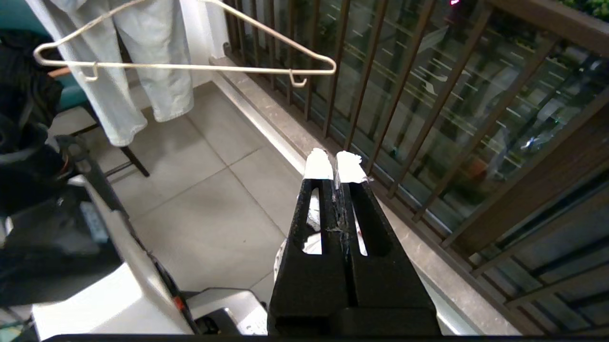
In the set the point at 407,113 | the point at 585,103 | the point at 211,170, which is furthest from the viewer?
the point at 211,170

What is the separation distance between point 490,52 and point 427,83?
0.608ft

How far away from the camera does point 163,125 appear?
1.805m

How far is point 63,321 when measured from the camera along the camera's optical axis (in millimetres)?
205

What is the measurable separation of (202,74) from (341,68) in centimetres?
109.2

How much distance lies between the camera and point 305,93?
4.417ft

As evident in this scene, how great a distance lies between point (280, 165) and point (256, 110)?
0.316m

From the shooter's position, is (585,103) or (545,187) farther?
(545,187)

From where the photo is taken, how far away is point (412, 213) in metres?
1.164

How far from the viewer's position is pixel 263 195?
5.098 ft

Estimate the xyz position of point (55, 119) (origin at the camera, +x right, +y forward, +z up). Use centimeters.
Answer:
(-128.1, 155.1, 26.1)

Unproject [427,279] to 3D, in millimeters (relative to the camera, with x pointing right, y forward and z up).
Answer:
(422, 1081, -381)

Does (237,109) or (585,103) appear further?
(237,109)

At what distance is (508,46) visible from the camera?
624mm

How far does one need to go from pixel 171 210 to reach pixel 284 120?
697 mm

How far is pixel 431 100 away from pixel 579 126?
338mm

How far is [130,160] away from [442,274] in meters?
1.461

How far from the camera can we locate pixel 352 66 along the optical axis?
102.6 centimetres

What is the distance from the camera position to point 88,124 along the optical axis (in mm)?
1607

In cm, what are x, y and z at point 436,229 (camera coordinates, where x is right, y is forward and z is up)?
(47.1, 112.6, -21.4)

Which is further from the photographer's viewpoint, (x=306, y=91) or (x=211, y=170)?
(x=211, y=170)

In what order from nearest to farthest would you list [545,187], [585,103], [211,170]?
[585,103] → [545,187] → [211,170]

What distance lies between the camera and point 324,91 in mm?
1221
